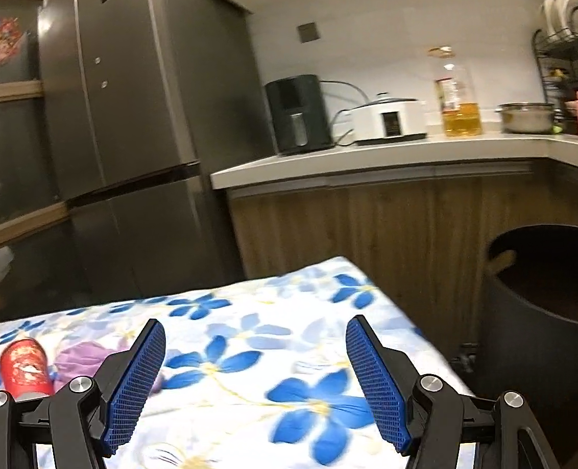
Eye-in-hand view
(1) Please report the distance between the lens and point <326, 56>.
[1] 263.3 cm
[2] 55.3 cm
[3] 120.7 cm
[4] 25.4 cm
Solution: 3
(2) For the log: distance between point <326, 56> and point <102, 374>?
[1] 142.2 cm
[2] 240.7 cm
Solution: 1
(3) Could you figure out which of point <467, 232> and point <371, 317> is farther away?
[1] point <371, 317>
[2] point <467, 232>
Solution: 2
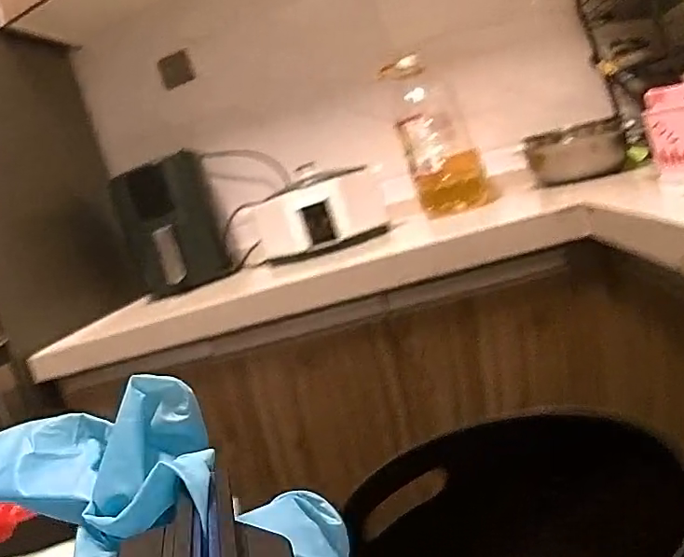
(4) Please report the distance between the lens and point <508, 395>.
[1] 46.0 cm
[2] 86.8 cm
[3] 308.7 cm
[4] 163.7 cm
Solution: 2
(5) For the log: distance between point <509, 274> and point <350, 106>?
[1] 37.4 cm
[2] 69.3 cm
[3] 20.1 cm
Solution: 2
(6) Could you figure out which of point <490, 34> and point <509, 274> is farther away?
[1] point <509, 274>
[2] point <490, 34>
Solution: 2
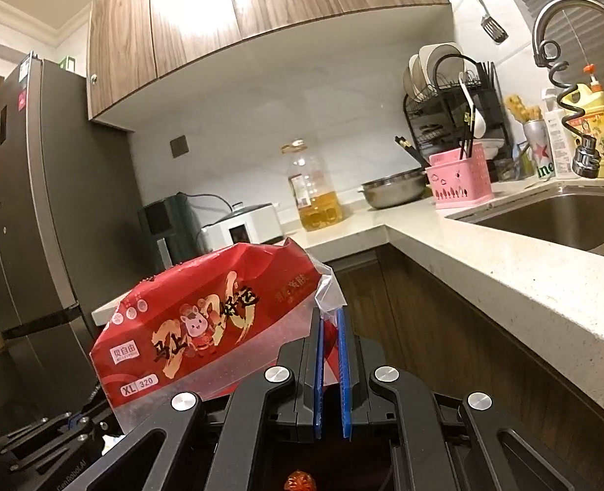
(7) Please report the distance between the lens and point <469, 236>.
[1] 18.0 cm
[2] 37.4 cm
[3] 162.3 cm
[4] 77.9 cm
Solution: 2
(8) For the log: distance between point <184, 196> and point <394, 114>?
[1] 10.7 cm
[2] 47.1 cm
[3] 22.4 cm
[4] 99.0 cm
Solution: 4
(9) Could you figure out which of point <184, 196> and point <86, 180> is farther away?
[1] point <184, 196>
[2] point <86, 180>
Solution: 1
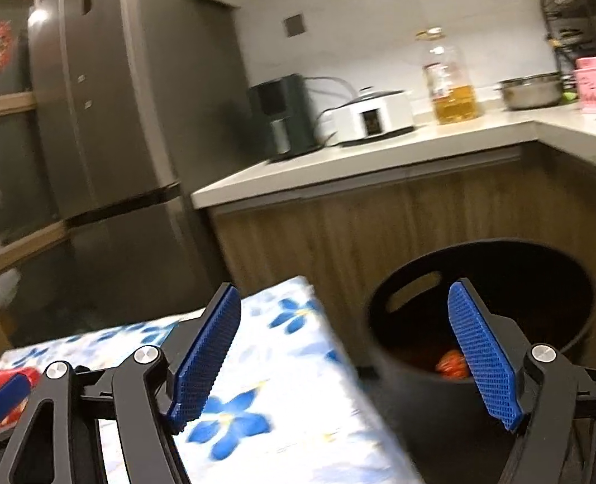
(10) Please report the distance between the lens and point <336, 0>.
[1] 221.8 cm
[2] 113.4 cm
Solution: 2
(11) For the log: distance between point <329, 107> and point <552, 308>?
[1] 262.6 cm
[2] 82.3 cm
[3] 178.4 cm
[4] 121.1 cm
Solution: 4
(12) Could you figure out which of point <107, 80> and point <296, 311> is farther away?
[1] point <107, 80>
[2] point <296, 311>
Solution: 1
